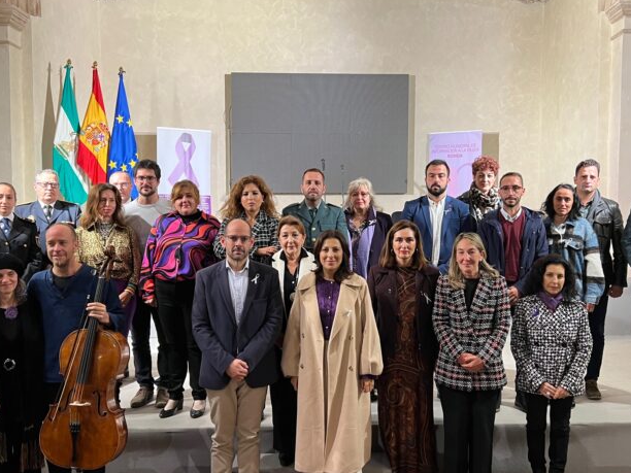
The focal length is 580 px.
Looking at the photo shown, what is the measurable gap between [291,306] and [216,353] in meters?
0.48

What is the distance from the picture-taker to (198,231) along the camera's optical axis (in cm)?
328

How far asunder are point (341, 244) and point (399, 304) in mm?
431

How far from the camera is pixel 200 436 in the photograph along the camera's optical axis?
3.21 meters

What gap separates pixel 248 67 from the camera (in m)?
7.43

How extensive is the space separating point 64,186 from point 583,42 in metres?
5.75

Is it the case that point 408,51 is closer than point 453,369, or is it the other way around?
point 453,369

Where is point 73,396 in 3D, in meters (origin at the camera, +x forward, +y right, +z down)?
(2.37, -0.97, 0.64)

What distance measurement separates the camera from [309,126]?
24.3ft

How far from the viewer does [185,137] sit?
286 inches

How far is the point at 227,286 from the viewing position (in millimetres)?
2785

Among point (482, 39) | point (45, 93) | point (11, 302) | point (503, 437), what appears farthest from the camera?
point (482, 39)

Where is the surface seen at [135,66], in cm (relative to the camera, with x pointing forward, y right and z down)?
(738, -224, -212)

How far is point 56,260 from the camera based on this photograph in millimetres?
2571

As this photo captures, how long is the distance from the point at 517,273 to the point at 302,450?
1604mm

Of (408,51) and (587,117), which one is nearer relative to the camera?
(587,117)

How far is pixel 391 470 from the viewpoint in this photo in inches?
118

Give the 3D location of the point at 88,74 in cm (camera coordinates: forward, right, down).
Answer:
(707, -271, -193)

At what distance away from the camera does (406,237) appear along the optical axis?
286 cm

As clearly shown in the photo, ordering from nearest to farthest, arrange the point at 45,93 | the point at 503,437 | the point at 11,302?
the point at 11,302 < the point at 503,437 < the point at 45,93

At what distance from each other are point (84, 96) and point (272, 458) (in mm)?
5346

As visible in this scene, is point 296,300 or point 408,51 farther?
point 408,51

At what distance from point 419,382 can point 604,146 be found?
13.3 feet
